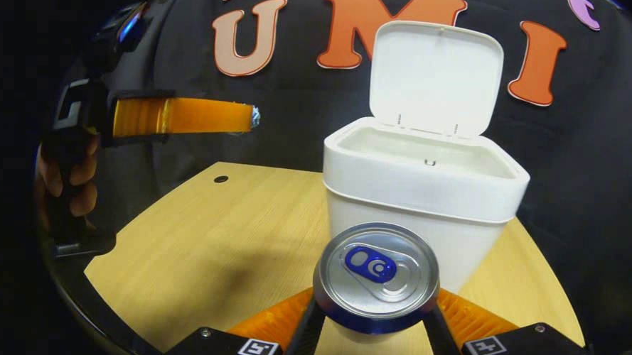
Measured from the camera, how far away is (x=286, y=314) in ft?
0.333

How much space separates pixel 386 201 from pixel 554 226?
898 mm

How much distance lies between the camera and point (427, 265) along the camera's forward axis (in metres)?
0.089

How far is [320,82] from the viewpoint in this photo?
22.54 inches

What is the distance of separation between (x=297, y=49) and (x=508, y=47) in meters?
0.549

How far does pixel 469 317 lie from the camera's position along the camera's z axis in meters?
0.071

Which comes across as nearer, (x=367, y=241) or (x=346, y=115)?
(x=367, y=241)

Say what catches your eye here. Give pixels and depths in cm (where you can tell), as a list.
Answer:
- white garbage bin (420,204): 17.7 cm
- wooden desk (225,243): 46.9 cm
- blue pop can (375,275): 9.1 cm
- paper (254,117)

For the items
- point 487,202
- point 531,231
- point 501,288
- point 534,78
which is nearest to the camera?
point 487,202

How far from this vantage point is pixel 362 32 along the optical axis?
439 mm

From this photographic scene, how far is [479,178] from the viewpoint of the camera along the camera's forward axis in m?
0.143

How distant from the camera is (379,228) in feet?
0.346

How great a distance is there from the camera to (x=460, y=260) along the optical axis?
0.188m

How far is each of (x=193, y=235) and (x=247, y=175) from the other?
1.148 feet

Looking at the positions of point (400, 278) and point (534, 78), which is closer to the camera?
point (400, 278)

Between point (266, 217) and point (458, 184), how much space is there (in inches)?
19.00

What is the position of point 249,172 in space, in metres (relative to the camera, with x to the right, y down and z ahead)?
(-0.252, -0.025, 0.825)

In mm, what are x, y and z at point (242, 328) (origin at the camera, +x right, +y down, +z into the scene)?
(-42, 80, 84)
